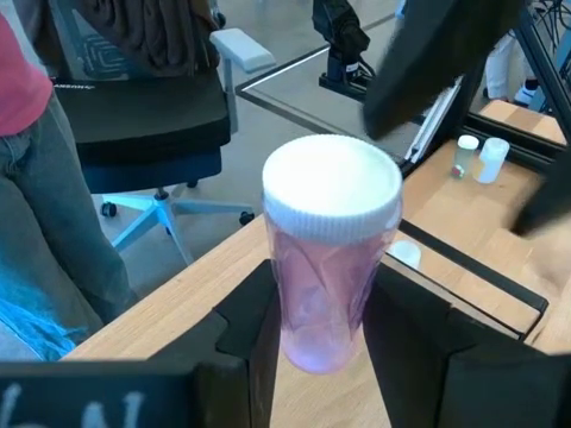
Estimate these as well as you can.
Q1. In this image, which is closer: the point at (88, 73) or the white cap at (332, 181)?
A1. The white cap at (332, 181)

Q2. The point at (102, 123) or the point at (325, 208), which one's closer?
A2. The point at (325, 208)

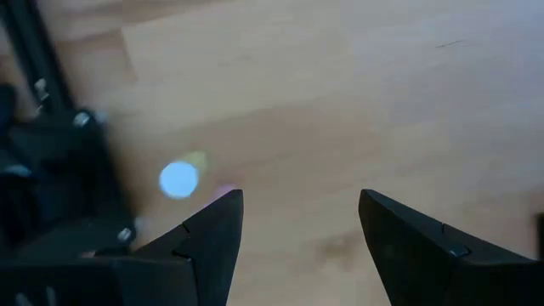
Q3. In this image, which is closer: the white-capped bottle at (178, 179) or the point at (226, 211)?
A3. The point at (226, 211)

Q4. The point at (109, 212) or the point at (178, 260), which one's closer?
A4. The point at (178, 260)

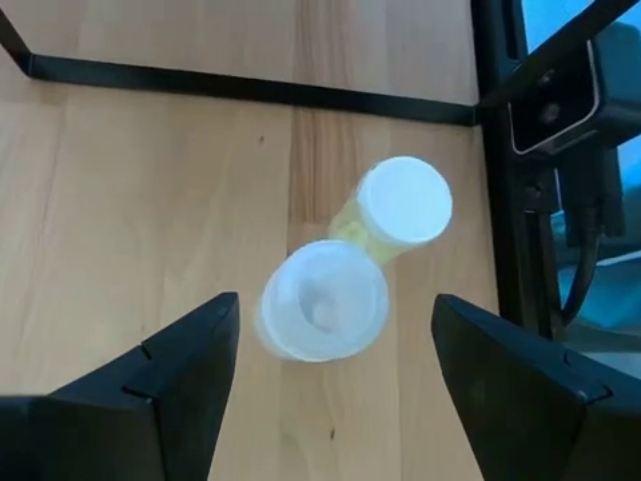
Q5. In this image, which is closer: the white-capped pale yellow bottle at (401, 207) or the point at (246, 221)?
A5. The white-capped pale yellow bottle at (401, 207)

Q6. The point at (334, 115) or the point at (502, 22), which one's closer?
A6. The point at (334, 115)

